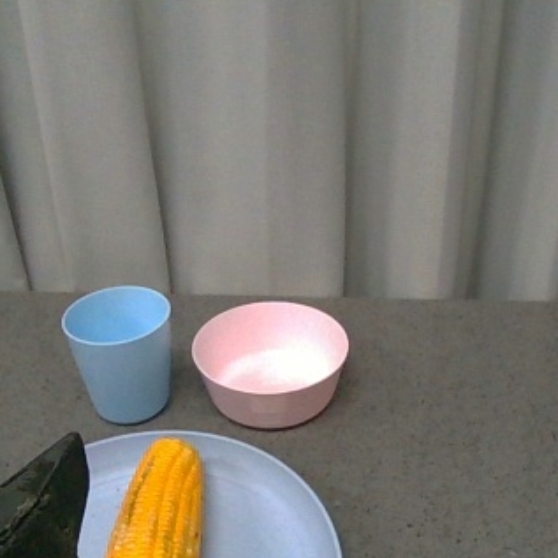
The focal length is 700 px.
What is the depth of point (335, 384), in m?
0.53
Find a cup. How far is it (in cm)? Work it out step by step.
Position in the image: (115, 312)
Edge pixels: (116, 287), (116, 423)
Size in the image = 423 - 287 = 136 px
True size ~ 10.2 cm
Depth = focal length * true size / size in the image = 700 * 10.2 / 136 = 52.5 cm
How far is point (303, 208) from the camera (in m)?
0.64
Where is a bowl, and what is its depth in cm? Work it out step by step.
Position in the image: (271, 356)
Edge pixels: (196, 365), (342, 365)
Size in the image = 342 - 196 = 146 px
True size ~ 11.2 cm
Depth = focal length * true size / size in the image = 700 * 11.2 / 146 = 53.7 cm
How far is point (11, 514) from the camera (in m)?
0.08
